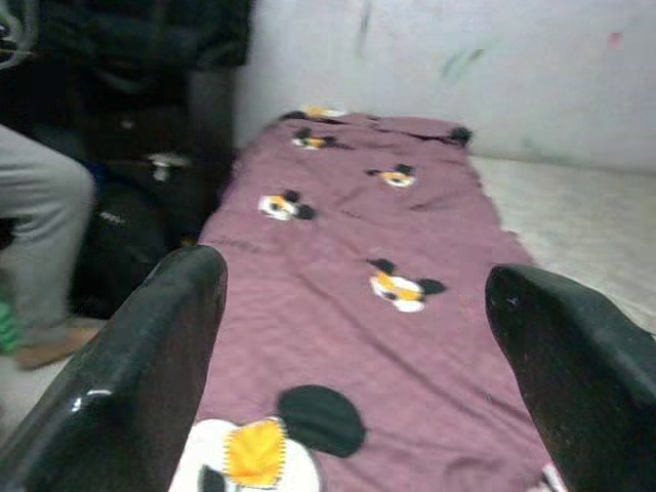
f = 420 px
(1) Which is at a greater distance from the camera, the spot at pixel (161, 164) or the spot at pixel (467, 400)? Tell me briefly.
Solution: The spot at pixel (161, 164) sits farther back.
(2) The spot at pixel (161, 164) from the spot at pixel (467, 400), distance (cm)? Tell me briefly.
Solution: About 92.0 centimetres, straight-line.
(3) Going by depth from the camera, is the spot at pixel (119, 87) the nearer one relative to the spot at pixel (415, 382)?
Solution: No.
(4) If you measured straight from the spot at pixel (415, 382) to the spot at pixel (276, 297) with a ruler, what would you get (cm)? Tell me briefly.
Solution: Just about 24.1 centimetres.
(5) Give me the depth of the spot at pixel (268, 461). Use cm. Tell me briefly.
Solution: It's roughly 41.9 centimetres from the lens.
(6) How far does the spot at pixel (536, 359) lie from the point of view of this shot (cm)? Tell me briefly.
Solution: 7.9 centimetres or so.
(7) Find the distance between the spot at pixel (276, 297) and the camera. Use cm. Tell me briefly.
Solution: About 63.6 centimetres.
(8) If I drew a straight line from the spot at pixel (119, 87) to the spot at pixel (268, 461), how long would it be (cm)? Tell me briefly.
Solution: Best guess: 91.0 centimetres.
